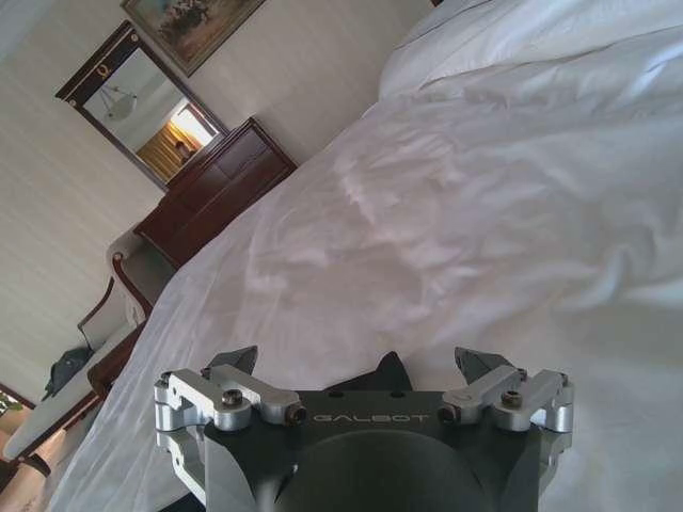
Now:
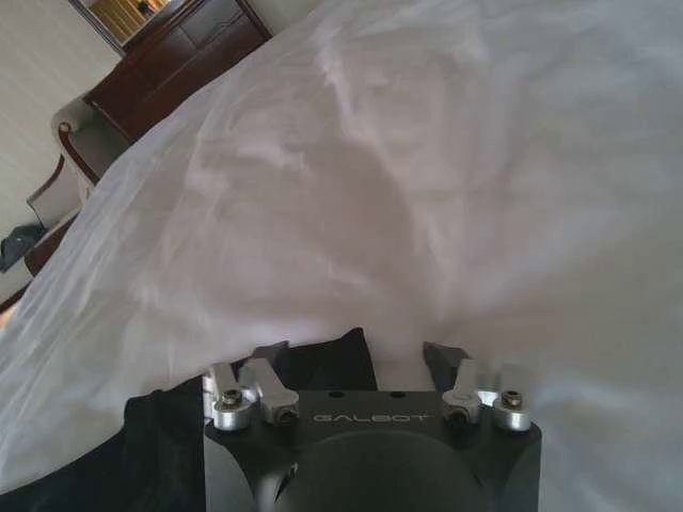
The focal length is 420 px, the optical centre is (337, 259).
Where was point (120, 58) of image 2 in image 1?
[163, 193]
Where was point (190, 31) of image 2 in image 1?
[224, 166]
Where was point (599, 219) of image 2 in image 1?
[528, 269]
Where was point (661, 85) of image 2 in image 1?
[556, 192]
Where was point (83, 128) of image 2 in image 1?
[133, 255]
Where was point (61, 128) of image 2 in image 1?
[115, 257]
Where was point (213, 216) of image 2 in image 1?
[279, 306]
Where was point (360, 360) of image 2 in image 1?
[401, 372]
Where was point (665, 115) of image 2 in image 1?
[558, 209]
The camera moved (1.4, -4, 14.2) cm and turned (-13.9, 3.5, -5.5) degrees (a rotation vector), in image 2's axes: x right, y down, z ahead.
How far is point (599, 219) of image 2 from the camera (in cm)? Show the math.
Match in image 1: (528, 269)
Lens distortion: small
With the camera's turn undone = (528, 269) rotated by (13.9, -3.5, 5.5) degrees = (504, 184)
Disparity in x = 504 - 599 = -95 px
Pixels from centre = 504 - 337 = 167 px
Depth = (focal length * move right - pixels from centre * move ahead) / disparity = (420 * 1.4 - 167 * 14.2) / (-95) = (588 - 2371.4) / (-95) = -1783.4 / (-95) = 18.8 cm
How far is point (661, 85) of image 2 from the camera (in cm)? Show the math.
Match in image 1: (556, 192)
Lens distortion: small
With the camera's turn undone = (556, 192) rotated by (13.9, -3.5, 5.5) degrees = (548, 107)
Disparity in x = 548 - 661 = -113 px
Pixels from centre = 548 - 337 = 211 px
Depth = (focal length * move right - pixels from centre * move ahead) / disparity = (420 * 1.4 - 211 * 14.2) / (-113) = (588 - 2996.2) / (-113) = -2408.2 / (-113) = 21.3 cm
